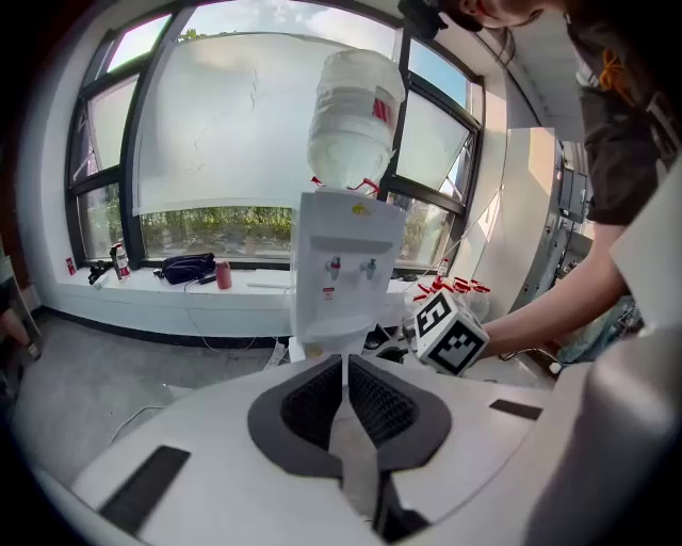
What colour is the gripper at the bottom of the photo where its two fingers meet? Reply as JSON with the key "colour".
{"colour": "black"}
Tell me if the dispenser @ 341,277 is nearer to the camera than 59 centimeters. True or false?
True.
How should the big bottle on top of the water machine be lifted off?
With two hands, keeping it upright once lifted to avoid spills.
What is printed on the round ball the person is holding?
It's a cube, not a ball, with black-and-white square marker patterns.
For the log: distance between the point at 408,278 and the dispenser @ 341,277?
Approx. 93.1 centimeters.
